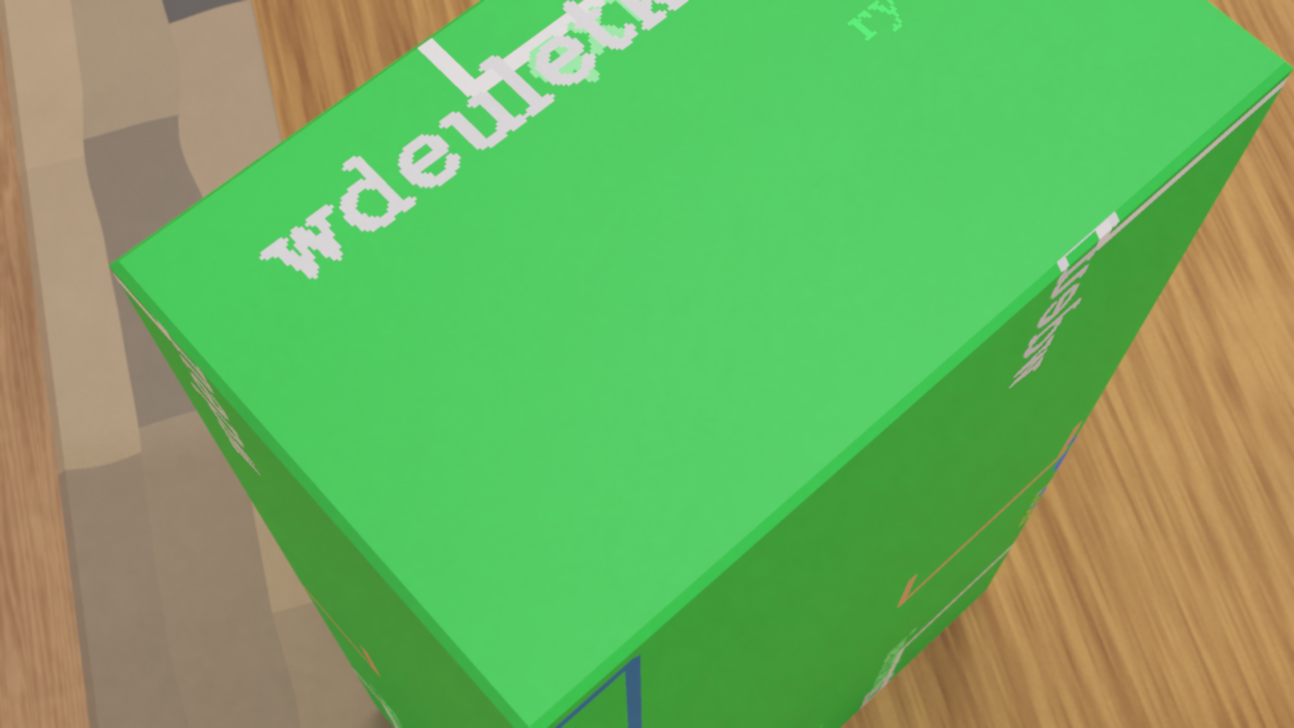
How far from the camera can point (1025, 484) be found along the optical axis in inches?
9.22

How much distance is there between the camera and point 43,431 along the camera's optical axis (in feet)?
3.751

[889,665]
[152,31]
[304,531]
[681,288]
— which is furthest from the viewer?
[152,31]

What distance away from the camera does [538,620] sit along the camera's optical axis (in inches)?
5.27

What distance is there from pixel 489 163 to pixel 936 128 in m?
0.040

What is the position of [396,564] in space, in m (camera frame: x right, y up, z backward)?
(-0.020, -0.016, -0.136)

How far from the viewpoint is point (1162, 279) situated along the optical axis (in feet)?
0.626

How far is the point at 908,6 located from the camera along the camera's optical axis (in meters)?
0.159

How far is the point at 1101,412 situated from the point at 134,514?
0.179 meters

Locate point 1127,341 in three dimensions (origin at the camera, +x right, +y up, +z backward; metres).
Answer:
(0.058, 0.003, -0.206)

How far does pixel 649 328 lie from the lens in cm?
14.5

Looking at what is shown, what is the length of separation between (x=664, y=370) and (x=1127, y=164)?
0.046 meters

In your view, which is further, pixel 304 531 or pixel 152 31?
pixel 152 31

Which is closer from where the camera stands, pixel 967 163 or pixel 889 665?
pixel 967 163

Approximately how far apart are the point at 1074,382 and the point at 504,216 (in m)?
0.081

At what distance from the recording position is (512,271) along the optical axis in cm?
14.7

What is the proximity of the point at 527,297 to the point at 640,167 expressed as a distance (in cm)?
1.6

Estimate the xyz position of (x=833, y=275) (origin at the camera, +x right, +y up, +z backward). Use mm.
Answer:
(16, 8, -147)

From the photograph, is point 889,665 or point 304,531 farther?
point 889,665

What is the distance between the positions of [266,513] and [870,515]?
71 mm

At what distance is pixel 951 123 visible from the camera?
15.3 centimetres

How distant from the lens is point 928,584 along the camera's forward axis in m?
0.236

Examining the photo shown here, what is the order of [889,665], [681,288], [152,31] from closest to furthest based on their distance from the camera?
[681,288], [889,665], [152,31]
